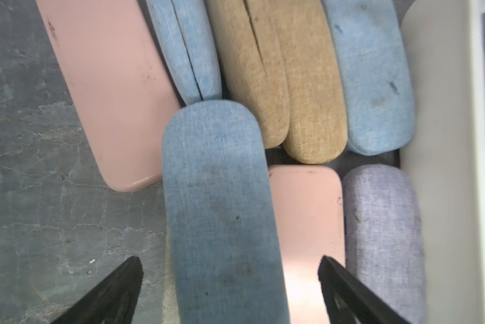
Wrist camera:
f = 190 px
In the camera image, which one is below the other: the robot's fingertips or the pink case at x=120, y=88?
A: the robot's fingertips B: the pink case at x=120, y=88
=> A
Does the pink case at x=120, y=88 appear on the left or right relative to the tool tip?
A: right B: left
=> B
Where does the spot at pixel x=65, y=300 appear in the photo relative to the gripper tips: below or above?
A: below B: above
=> A
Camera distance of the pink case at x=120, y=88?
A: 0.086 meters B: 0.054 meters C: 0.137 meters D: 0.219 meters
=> C
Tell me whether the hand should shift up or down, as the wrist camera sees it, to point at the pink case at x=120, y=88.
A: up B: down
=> A
